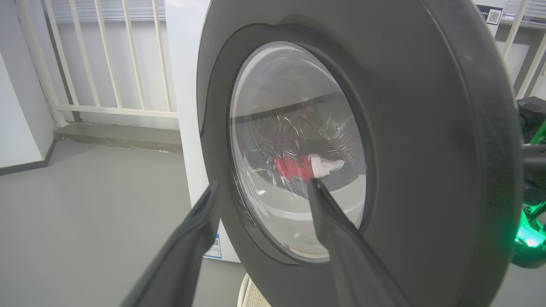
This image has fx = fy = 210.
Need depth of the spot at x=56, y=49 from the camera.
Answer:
1.285 m.
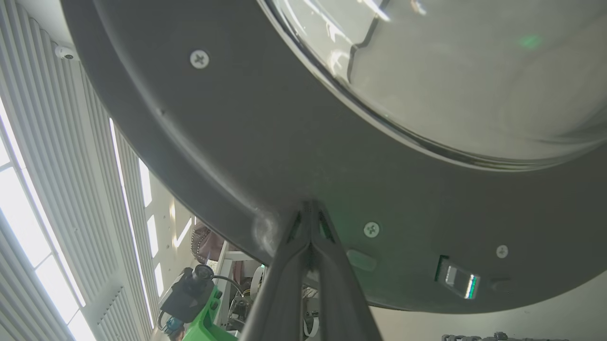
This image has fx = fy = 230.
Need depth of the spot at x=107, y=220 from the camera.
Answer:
2.780 m.
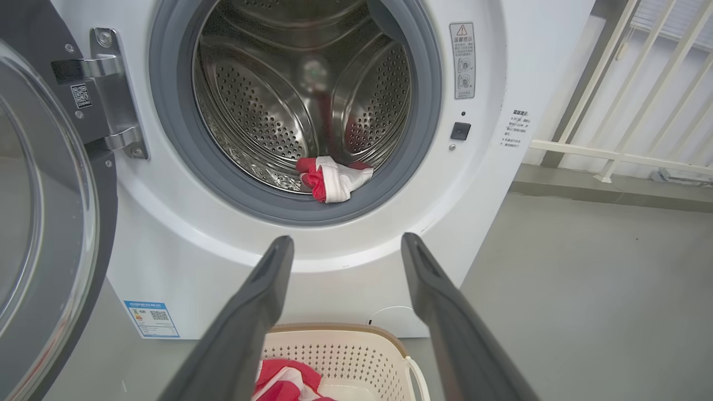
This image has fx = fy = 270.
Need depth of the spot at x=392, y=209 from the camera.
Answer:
0.408 m.
